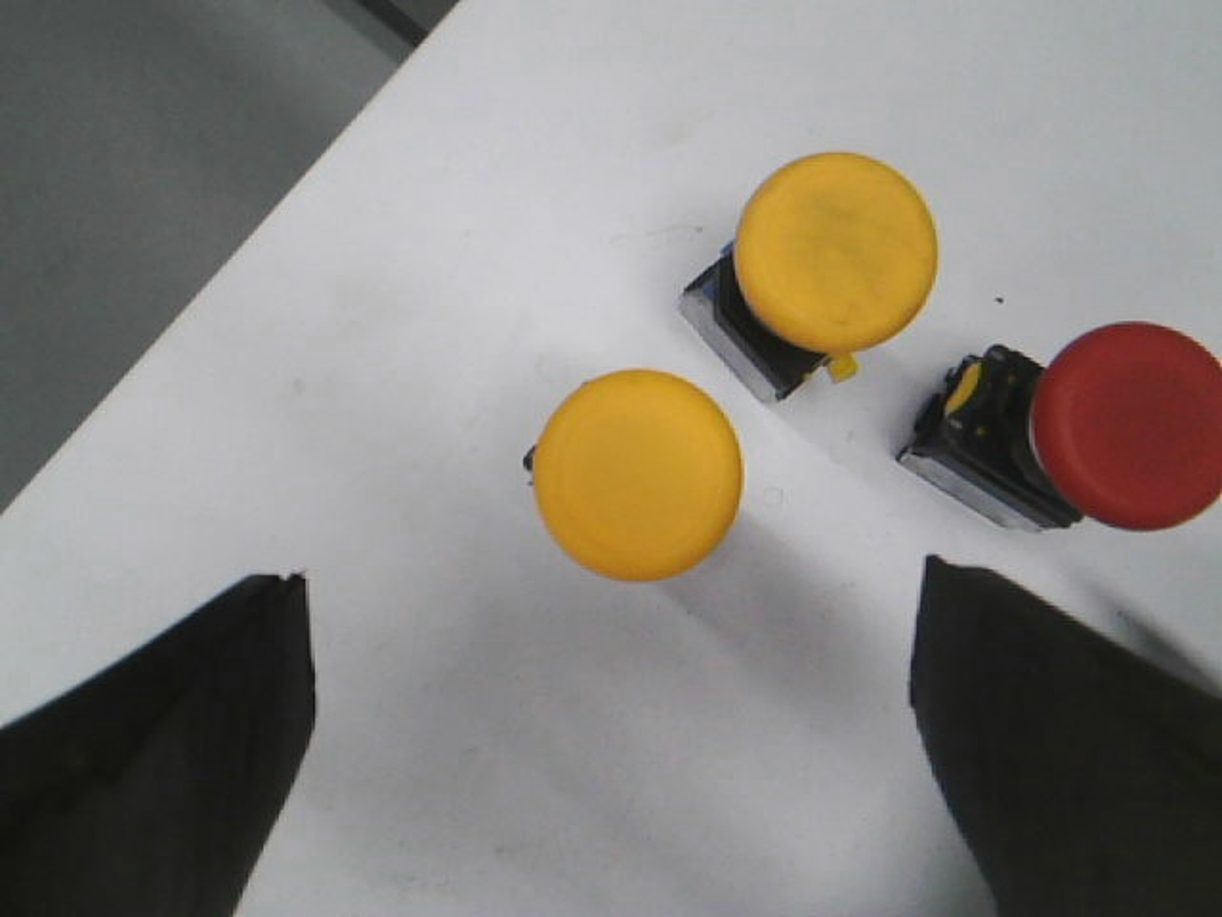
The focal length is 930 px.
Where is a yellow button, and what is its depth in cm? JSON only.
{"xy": [638, 463], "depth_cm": 16.8}
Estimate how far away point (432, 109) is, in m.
0.252
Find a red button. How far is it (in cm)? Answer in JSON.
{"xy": [1127, 411], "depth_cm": 17.3}
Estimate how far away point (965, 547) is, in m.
0.244
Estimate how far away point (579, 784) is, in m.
0.234
